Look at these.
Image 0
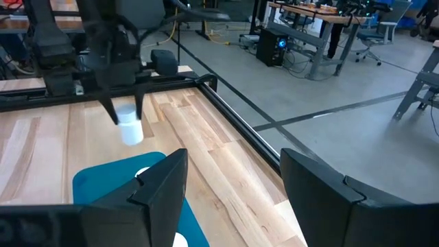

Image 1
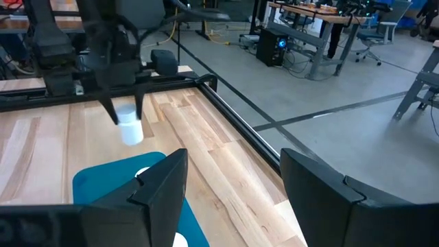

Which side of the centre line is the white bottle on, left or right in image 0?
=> left
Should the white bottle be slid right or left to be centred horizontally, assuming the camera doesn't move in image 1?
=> right
